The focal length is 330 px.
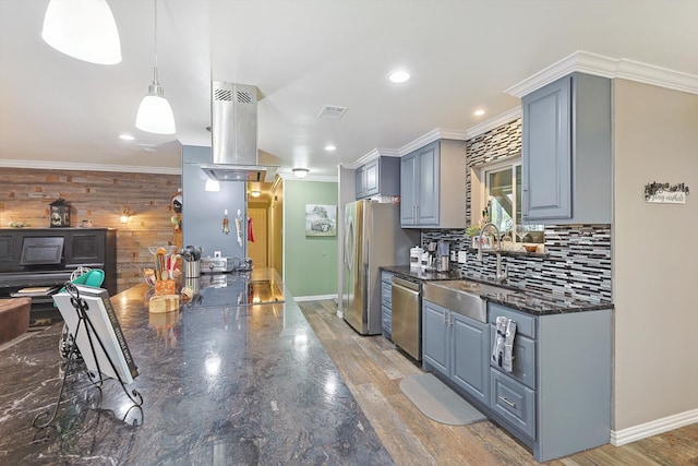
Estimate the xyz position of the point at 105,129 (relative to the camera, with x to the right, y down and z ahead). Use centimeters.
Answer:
(-248, -106, 337)

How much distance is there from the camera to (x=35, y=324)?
4.05 metres

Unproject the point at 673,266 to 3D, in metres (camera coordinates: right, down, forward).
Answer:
(2.11, 0.22, 2.15)

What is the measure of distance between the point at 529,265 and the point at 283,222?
4350 mm

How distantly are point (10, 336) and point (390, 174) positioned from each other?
13.3 ft

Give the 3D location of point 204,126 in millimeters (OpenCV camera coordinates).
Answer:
(-1406, -1040, 3221)

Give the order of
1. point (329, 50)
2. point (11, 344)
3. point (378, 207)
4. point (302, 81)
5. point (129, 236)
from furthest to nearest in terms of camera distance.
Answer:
point (129, 236), point (378, 207), point (302, 81), point (329, 50), point (11, 344)

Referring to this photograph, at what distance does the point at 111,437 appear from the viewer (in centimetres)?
75

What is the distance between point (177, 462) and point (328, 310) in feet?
16.1

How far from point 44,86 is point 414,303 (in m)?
3.46

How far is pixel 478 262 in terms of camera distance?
10.9 ft

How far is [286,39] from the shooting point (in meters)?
1.75

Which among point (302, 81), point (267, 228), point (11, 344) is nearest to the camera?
point (11, 344)

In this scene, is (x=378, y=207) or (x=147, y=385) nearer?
(x=147, y=385)

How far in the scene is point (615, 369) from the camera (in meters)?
2.04

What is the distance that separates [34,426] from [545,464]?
2368mm

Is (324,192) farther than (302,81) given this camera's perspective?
Yes

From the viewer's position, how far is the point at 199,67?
207 centimetres

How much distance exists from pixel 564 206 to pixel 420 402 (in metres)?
1.76

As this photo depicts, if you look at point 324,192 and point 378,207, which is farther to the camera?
point 324,192

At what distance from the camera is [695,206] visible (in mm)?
2213

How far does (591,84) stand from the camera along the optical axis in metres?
2.01

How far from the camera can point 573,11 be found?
5.00 feet
